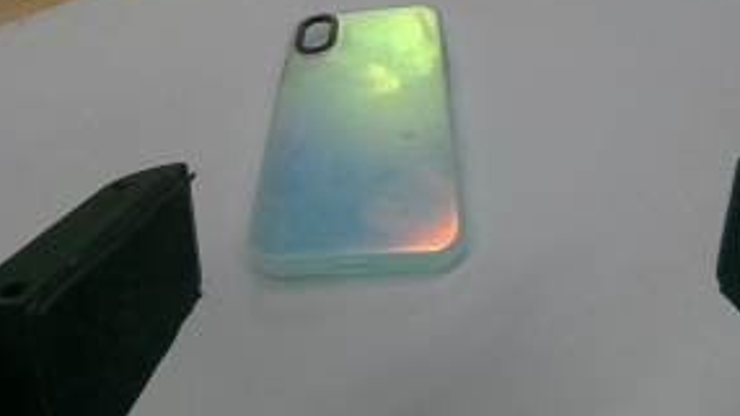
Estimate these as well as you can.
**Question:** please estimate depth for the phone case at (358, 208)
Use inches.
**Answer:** 8.0 inches or so.

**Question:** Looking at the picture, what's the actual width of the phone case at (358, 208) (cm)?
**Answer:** It measures about 7.4 centimetres.

